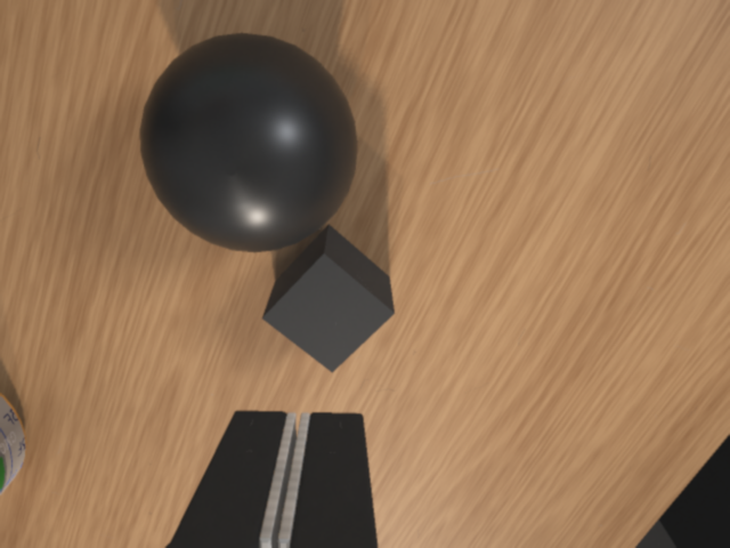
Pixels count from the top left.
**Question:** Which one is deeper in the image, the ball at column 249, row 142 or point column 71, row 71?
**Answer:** point column 71, row 71

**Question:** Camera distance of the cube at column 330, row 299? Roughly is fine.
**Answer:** about 17 centimetres

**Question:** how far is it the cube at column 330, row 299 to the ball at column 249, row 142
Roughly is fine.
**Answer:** about 6 centimetres

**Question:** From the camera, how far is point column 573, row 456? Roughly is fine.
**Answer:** about 23 centimetres

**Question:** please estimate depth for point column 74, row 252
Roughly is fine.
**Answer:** about 19 centimetres

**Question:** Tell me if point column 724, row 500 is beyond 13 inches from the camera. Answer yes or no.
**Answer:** yes

